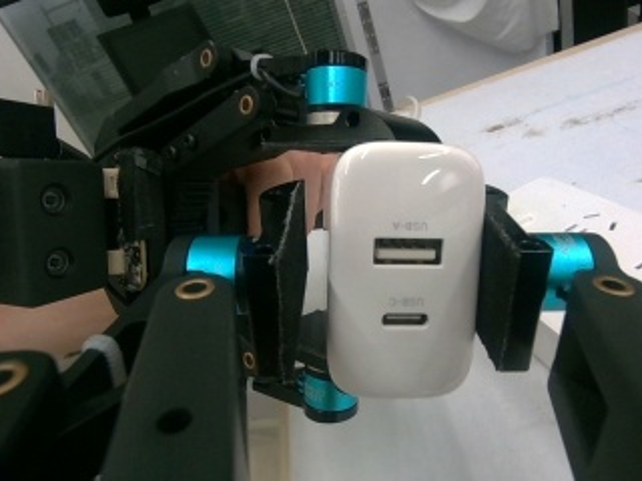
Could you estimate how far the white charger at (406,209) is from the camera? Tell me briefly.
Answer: The estimated depth of the white charger at (406,209) from the camera is 0.089 meters.
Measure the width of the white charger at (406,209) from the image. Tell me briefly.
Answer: The estimated width of the white charger at (406,209) is 0.032 meters.
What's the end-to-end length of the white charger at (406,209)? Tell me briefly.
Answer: Lengthwise, the white charger at (406,209) comes in at around 0.054 meters.
